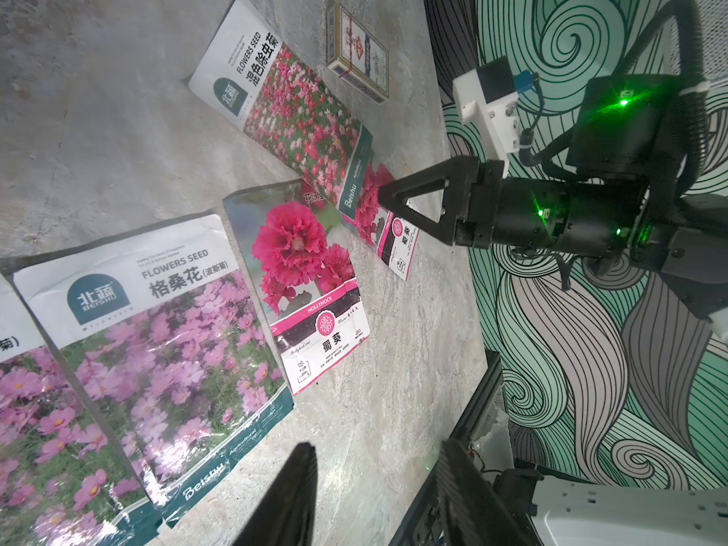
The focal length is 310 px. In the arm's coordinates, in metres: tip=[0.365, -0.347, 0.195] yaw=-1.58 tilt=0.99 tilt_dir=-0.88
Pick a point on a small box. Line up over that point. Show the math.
Small box: at (356, 58)
Where the gripper would land: (180, 376)
Gap right in the picture ≈ 0.149 m
Gap up in the picture ≈ 0.303 m
Picture right, in the arm's axes = (cos(yaw), sin(yaw)) = (cos(-1.58), sin(-1.58)) = (-0.009, -1.000)
Picture up, in the arm's axes = (-sin(yaw), cos(yaw)) = (1.000, -0.009)
Move = gap right × picture right + gap up × picture up = 0.149 × (-0.009, -1.000) + 0.303 × (1.000, -0.009) = (0.302, -0.152) m
Goal = tip + move = (0.365, -0.347) + (0.302, -0.152) = (0.667, -0.499) m
Length of the move = √(0.302² + (-0.152)²) = 0.338 m
Lined up already (within 0.02 m)? 0.338 ≥ 0.02, so no
